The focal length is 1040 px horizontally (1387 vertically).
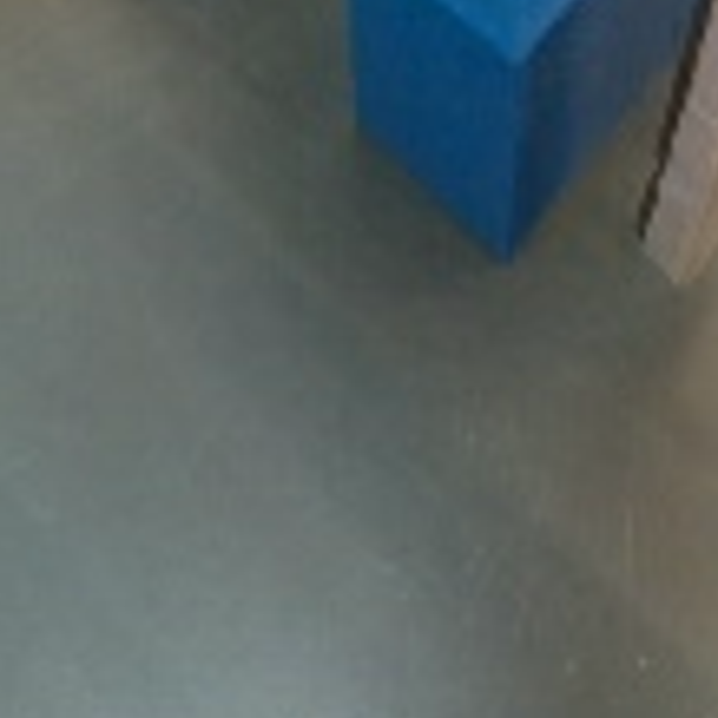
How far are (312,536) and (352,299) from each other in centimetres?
2.7

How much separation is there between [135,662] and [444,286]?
5.4 cm

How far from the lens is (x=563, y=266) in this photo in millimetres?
144

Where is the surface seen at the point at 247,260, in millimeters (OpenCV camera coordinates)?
(-16, -11, 147)

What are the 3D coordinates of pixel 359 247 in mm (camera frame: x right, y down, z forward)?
(0, -12, 147)

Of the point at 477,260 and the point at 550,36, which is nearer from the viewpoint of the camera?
the point at 550,36

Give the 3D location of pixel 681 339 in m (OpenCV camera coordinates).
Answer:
(0.043, -0.002, 0.137)

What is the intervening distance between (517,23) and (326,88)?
1.78 inches

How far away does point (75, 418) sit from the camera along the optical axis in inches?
5.46

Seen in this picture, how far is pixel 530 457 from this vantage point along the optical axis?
5.20 inches

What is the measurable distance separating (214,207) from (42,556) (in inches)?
1.74

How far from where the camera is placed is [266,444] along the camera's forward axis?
135 mm

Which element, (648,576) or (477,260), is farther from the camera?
(477,260)

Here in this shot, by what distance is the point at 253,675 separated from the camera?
4.84 inches

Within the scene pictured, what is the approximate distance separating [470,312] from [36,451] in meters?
0.059

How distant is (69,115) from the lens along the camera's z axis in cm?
16.1

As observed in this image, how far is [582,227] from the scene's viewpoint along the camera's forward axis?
0.146 m

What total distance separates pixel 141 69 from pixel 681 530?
98 millimetres

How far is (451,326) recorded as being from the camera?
141mm

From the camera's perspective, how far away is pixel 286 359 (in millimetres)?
140
